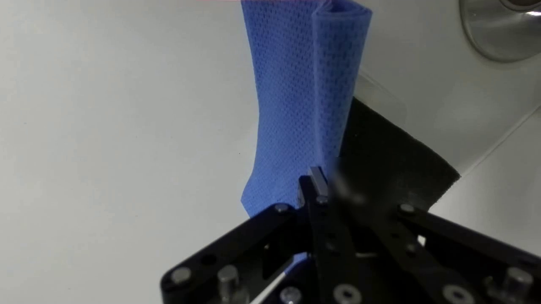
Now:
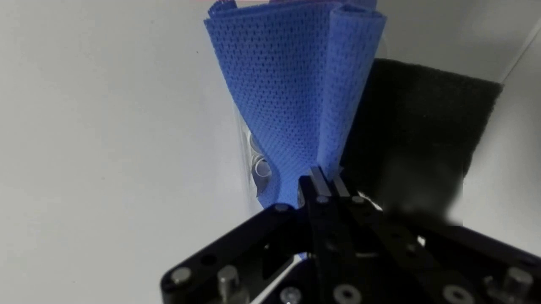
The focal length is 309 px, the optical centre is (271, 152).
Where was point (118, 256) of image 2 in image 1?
[113, 280]
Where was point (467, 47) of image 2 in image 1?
hidden
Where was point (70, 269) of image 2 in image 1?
[72, 282]
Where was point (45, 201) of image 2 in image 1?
[84, 226]
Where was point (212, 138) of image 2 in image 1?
[223, 211]
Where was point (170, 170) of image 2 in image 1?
[184, 226]
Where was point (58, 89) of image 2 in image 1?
[137, 156]
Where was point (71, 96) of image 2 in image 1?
[143, 162]
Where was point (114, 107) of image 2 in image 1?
[167, 176]
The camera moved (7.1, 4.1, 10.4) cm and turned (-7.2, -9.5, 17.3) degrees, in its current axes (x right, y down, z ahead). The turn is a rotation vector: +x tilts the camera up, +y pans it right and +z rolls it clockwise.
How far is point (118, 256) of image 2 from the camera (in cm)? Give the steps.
In image 1: (113, 280)
Lens distortion: small
Without the rotation = (113, 280) rotated by (7.2, 9.5, -17.3) degrees = (212, 261)
Parallax in x = 212 - 118 = 94 px
Pixels from centre = 212 - 271 = -59 px
Depth = (focal length * move right - pixels from centre * move ahead) / parallax = (309 * 7.1 - (-59) * 10.4) / 94 = (2193.9 - (-613.6)) / 94 = 2807.5 / 94 = 29.9 cm
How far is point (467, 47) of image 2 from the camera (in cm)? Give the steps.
In image 1: hidden, so can't triangulate
Estimated depth: about 29.1 cm
